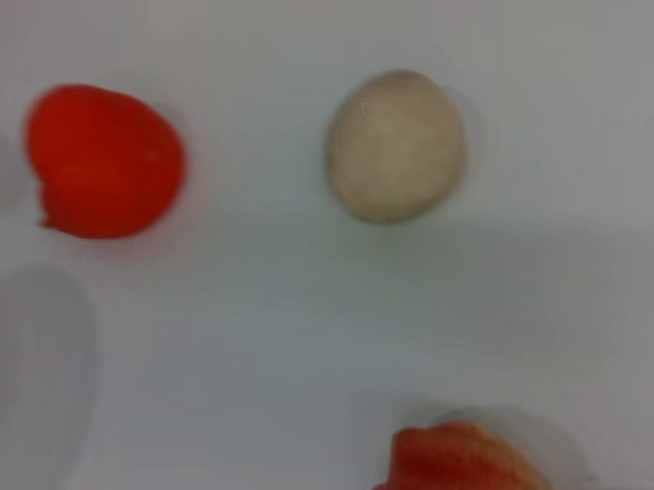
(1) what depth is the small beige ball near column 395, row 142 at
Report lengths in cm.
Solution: 22.9 cm
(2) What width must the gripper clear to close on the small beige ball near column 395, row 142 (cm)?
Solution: 5.7 cm
